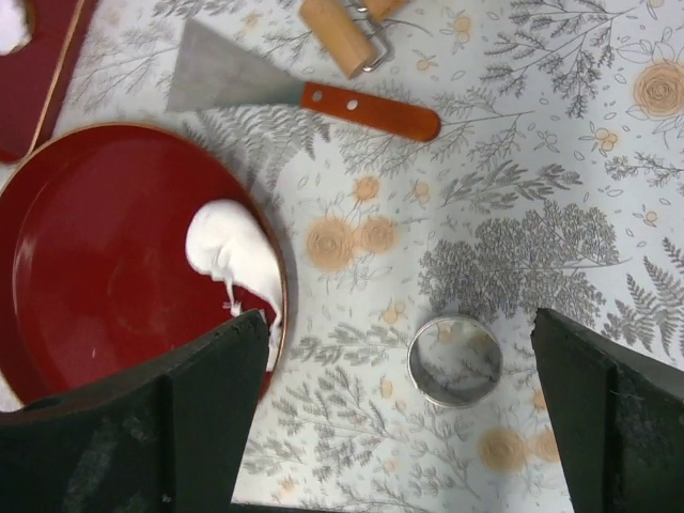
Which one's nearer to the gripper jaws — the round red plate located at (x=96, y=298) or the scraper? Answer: the scraper
